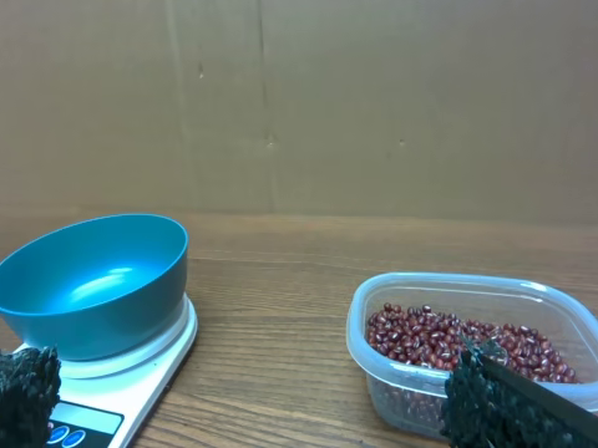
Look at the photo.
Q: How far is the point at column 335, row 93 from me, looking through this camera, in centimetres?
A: Approximately 57 centimetres.
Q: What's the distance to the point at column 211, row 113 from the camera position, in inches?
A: Depth: 24 inches.
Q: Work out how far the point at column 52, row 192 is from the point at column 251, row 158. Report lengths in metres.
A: Somewhere around 0.42 metres.
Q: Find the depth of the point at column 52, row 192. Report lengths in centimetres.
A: It's 74 centimetres away.
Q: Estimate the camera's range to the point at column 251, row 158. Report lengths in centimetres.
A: 64 centimetres, roughly.
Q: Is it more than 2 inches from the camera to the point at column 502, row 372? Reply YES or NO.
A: YES.
